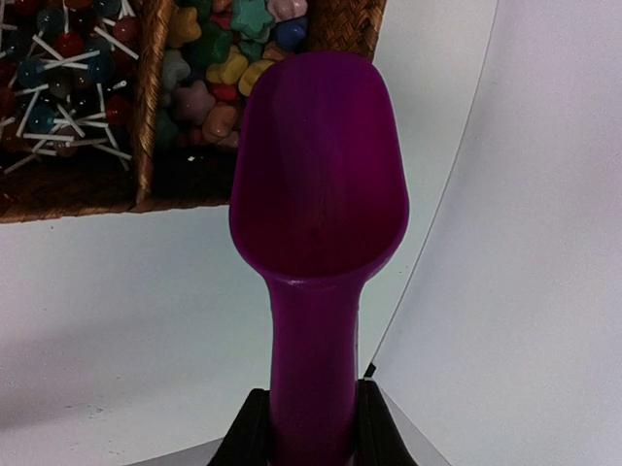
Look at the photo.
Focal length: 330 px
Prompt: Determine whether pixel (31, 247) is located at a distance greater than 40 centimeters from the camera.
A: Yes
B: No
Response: B

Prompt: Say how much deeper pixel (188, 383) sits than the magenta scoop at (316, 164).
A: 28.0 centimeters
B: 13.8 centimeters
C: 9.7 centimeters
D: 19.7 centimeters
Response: D

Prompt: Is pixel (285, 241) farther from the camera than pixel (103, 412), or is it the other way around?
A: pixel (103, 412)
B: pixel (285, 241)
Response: A

